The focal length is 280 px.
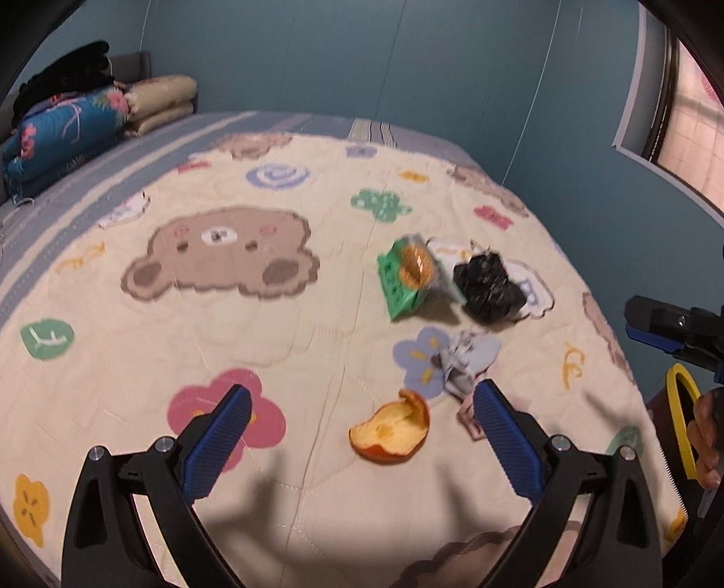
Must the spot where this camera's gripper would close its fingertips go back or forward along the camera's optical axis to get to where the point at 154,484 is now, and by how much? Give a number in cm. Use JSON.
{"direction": "back", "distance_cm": 8.6}

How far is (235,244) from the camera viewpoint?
296mm

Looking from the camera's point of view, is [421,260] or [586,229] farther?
[586,229]

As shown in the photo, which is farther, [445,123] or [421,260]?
[445,123]

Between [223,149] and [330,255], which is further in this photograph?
[223,149]

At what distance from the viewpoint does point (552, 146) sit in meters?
0.960

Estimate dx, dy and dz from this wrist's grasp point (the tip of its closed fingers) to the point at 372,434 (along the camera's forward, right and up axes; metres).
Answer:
(0.036, 0.007, -0.047)

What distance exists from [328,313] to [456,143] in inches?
63.35

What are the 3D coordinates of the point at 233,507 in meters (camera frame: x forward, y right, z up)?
(0.118, -0.075, -0.116)

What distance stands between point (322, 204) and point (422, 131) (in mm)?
1376

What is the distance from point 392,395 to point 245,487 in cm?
12.5

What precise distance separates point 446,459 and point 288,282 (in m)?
0.212

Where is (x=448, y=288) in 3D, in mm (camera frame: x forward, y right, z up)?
(251, 80, 18)

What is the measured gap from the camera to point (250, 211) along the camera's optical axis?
1.140ft

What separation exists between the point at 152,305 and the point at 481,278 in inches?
12.94

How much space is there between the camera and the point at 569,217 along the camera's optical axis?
86.8 cm

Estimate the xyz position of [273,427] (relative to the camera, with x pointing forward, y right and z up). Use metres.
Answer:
(0.165, -0.058, -0.079)

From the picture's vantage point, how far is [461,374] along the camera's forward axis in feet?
0.674

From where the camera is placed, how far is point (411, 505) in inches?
5.50

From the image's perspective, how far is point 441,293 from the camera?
0.248m

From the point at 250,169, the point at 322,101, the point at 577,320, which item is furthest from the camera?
the point at 322,101

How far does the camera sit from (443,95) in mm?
1178

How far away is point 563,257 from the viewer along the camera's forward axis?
1.437ft

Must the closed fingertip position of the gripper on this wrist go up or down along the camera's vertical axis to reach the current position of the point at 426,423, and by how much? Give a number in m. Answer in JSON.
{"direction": "down", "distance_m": 0.043}

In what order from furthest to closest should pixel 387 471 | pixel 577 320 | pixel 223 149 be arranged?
pixel 223 149 → pixel 577 320 → pixel 387 471

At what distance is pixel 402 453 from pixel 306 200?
1.167ft

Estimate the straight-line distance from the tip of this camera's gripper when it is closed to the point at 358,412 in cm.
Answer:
6.9
